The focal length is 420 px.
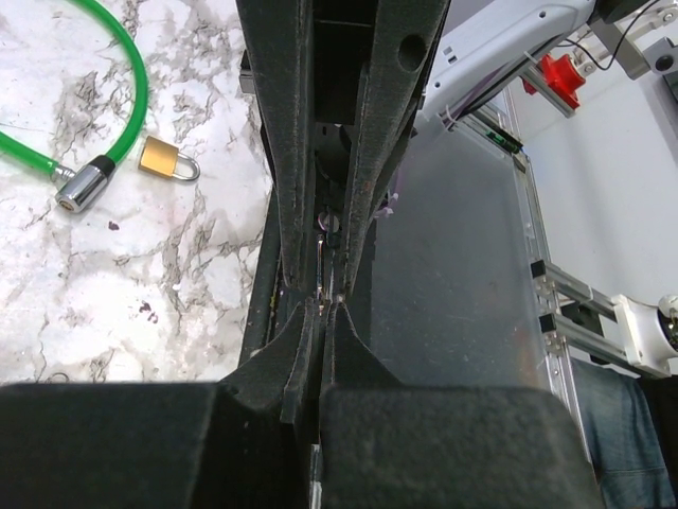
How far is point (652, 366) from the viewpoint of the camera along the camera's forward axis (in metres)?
0.852

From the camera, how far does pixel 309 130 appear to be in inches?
5.34

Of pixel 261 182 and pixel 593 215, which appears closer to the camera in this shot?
pixel 261 182

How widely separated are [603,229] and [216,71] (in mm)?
2285

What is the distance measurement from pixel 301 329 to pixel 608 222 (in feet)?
8.283

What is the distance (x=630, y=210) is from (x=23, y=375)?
253.7 cm

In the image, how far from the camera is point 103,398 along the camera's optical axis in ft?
0.112

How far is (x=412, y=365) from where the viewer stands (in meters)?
0.516

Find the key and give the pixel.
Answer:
[321, 270]

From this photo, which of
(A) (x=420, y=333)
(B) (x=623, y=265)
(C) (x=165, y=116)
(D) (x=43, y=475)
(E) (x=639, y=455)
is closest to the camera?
(D) (x=43, y=475)

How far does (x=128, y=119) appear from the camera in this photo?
41.6 cm

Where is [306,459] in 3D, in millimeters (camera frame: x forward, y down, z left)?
(92, 44, 8)

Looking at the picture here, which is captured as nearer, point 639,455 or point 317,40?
point 317,40

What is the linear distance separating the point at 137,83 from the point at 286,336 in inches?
17.05

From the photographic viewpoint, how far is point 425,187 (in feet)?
2.234

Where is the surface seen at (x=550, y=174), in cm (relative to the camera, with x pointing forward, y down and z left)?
(262.4, -54.2, -132.2)

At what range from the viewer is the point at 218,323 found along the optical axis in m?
0.393

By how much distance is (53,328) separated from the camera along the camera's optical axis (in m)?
0.313
